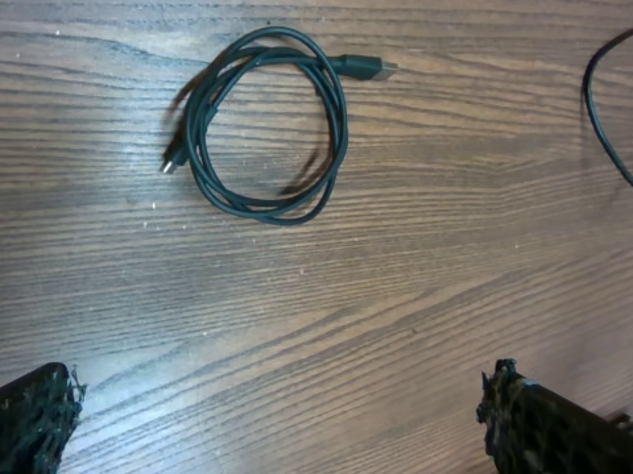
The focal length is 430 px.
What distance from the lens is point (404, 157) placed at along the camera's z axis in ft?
0.94

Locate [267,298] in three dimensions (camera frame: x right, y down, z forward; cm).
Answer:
(-3.0, 3.7, 25.9)

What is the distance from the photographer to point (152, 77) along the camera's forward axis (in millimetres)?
203

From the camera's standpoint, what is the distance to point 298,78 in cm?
23.9

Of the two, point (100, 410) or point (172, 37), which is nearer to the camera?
point (172, 37)

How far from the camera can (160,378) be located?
0.778 ft

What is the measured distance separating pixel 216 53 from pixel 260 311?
0.15 meters

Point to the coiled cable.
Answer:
[332,132]

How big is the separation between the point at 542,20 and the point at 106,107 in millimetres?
306

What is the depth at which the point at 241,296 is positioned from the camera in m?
0.25

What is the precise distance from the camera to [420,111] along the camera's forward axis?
28.4 centimetres

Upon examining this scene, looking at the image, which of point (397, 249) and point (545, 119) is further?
point (545, 119)

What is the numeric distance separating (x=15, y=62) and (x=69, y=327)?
12.6cm

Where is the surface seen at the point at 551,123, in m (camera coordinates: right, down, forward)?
(0.184, -0.090, 0.349)

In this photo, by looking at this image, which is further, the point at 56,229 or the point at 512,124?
the point at 512,124

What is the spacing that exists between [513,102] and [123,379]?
321mm

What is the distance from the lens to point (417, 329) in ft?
1.07

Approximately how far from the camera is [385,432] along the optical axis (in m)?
0.34
